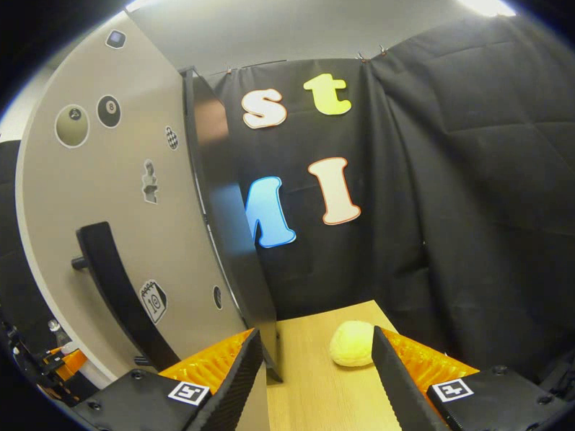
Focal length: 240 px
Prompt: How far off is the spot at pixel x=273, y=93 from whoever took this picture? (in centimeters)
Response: 93.5 centimeters

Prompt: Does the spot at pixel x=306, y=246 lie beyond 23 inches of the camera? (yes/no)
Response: yes

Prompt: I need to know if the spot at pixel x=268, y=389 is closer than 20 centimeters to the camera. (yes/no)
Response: no

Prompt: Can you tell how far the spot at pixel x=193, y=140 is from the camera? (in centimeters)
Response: 39.5 centimeters

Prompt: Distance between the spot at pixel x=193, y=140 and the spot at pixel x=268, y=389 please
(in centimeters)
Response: 79.8 centimeters

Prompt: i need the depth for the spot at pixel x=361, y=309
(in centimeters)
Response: 84.9 centimeters

